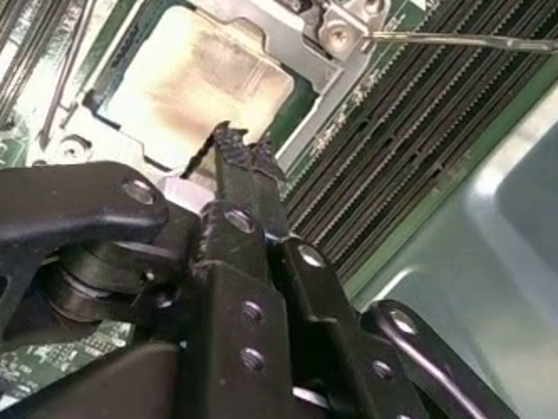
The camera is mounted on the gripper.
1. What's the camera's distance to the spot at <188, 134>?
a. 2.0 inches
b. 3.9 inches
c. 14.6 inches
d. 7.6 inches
d
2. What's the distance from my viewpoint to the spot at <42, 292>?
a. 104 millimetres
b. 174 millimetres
a
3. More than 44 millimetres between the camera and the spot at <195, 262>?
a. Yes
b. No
a
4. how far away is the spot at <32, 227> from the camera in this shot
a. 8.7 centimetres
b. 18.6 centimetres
a
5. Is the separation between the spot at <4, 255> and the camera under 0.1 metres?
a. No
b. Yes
b
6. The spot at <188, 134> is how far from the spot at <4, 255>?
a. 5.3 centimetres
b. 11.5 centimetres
b
